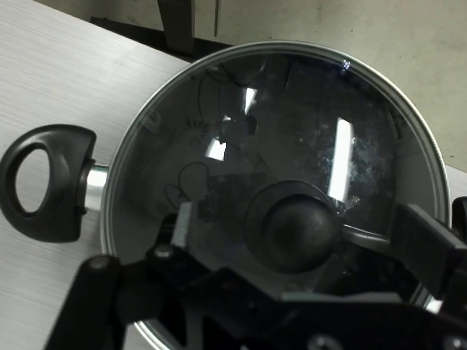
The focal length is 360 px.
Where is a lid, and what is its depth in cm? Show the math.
Position in the image: (278, 137)
Edge pixels: (127, 133), (448, 204)
Size in pixels = sqrt((448 - 127)**2 + (204 - 133)**2) = 329 px
Actual size ~ 23.4 cm
Distance = focal length * actual size / size in pixels = 360 * 23.4 / 329 = 25.6 cm
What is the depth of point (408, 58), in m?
1.250
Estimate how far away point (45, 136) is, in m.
0.242
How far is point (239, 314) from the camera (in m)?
0.084
